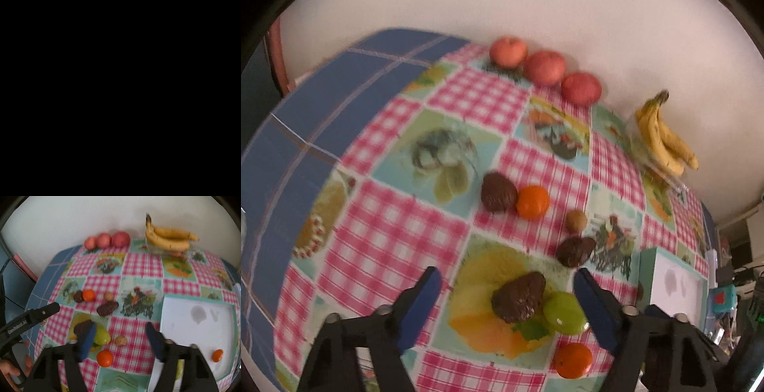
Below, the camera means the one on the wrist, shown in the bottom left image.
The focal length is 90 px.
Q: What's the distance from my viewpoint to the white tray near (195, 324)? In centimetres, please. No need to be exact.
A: approx. 16 centimetres
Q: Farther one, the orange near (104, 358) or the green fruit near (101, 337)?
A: the green fruit
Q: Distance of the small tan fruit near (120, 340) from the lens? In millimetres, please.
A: approx. 175 millimetres
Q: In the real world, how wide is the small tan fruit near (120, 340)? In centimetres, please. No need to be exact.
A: approx. 3 centimetres
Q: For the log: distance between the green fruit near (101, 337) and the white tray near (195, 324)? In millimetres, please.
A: approx. 224 millimetres
